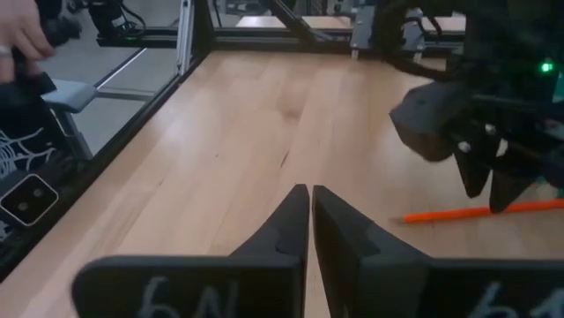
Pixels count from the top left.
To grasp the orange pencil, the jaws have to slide right.
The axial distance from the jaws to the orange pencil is 14.9 centimetres.
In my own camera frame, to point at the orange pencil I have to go down.
